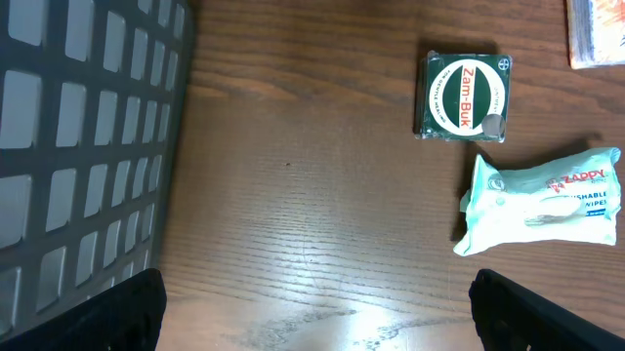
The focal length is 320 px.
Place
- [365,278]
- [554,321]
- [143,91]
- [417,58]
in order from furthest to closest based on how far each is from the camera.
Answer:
[365,278], [417,58], [143,91], [554,321]

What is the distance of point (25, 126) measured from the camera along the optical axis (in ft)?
0.37

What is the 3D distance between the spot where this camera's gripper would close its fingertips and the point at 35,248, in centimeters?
11.5

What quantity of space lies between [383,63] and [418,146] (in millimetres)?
74

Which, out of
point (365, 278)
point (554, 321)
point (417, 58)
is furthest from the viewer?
point (365, 278)

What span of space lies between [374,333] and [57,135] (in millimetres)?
272

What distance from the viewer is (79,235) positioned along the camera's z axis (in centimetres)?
15.3

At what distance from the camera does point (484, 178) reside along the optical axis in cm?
22.9

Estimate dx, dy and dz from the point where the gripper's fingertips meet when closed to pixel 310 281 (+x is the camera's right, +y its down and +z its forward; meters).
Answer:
(-0.003, 0.060, 0.186)

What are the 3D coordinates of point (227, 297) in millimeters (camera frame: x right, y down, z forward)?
(-80, 111, 288)

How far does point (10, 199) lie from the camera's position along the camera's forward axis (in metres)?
0.11

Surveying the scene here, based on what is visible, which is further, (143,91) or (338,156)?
(338,156)

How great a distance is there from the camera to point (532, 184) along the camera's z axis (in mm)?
227

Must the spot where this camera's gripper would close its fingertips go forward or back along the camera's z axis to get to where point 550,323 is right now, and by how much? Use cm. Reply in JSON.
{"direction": "back", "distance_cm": 3.2}

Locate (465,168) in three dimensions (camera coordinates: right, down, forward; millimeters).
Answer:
(125, -7, 262)

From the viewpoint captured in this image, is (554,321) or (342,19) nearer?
(554,321)

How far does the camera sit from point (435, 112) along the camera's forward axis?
0.23 metres

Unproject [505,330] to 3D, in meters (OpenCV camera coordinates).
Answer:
(0.046, 0.037, 0.075)

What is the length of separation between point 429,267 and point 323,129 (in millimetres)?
150

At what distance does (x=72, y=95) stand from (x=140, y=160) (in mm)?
80

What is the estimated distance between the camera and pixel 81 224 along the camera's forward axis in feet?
0.50

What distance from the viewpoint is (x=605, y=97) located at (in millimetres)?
250

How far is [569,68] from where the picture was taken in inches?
9.81

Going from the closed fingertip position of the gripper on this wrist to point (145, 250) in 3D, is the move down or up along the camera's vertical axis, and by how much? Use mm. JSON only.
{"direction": "down", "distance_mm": 22}

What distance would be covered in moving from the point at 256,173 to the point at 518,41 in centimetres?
23.8

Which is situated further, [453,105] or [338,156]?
[338,156]

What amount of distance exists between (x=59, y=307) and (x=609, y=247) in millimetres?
385
